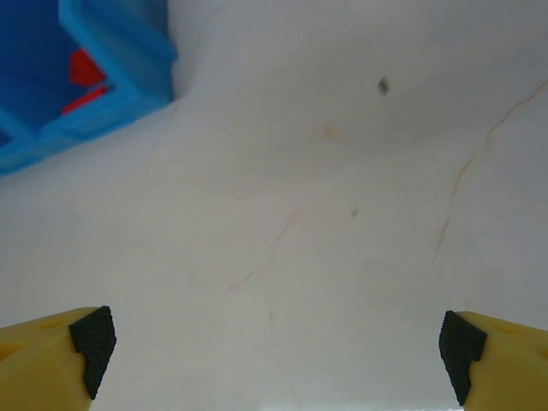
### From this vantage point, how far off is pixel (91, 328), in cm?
8.4 cm

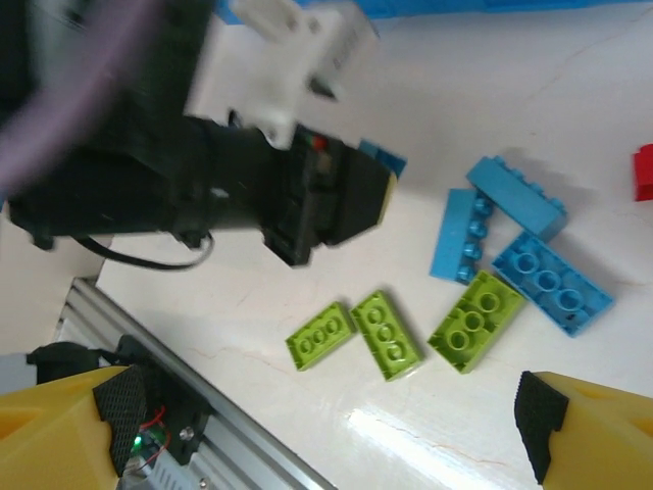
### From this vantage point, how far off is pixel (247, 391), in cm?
39.4 cm

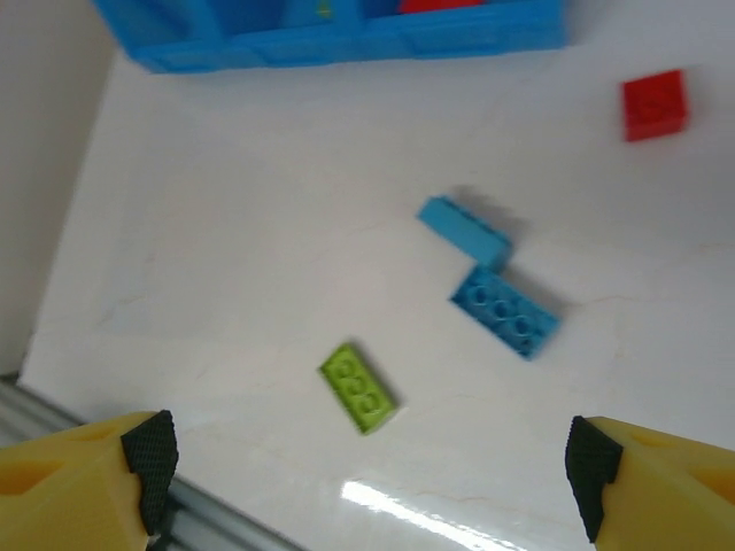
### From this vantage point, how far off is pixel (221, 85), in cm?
49.8 cm

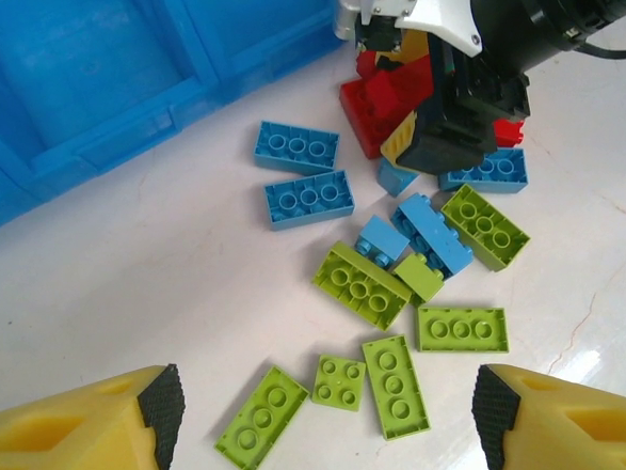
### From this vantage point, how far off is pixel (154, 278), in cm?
31.7 cm

